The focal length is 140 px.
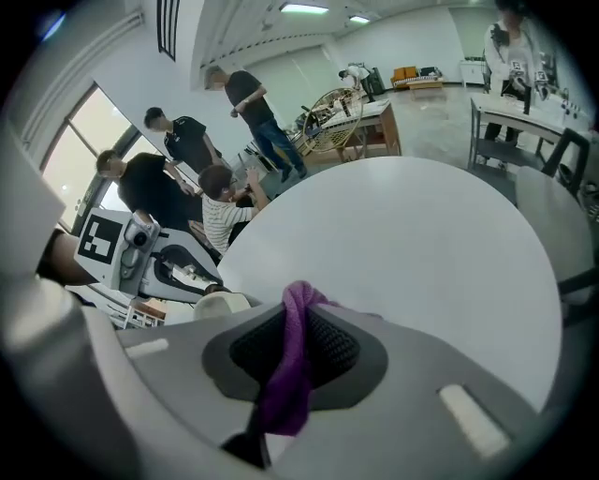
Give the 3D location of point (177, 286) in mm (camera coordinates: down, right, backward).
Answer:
(63, -153, -140)

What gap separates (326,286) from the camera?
154mm

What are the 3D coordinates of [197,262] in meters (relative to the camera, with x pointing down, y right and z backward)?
(0.033, -0.132, -0.159)

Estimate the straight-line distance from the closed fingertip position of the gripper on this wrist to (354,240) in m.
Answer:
0.105

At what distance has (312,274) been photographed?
175 millimetres

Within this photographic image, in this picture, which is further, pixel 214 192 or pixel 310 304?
pixel 214 192

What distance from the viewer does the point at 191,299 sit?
14.2 cm

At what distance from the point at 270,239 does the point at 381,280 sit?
0.203m

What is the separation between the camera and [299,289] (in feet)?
0.353

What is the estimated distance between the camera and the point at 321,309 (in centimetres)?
9.2

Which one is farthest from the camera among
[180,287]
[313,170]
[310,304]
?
[313,170]

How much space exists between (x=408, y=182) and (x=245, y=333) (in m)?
0.232

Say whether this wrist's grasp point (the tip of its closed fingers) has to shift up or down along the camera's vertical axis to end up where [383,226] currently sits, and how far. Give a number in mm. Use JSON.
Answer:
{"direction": "up", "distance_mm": 65}

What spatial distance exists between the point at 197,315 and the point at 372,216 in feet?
0.769

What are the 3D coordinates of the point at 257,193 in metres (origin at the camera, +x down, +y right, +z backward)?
(-0.294, -0.285, -0.933)

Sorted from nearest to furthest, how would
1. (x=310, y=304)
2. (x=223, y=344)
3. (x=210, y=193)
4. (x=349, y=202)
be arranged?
(x=223, y=344)
(x=310, y=304)
(x=349, y=202)
(x=210, y=193)

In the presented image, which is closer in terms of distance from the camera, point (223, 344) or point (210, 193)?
point (223, 344)

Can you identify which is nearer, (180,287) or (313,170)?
(180,287)

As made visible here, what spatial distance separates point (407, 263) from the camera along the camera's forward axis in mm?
114

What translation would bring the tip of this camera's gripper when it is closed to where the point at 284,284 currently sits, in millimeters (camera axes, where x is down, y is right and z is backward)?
(15, -15, -86)

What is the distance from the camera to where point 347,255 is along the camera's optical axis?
160 mm

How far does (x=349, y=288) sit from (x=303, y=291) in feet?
0.190

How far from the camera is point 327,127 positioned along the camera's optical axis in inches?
47.13

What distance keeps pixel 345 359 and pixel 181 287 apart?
192 mm

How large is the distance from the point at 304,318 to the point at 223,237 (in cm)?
110.4

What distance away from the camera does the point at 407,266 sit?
0.112 meters

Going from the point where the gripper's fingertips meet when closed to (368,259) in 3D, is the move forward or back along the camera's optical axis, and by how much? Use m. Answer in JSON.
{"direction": "forward", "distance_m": 0.035}
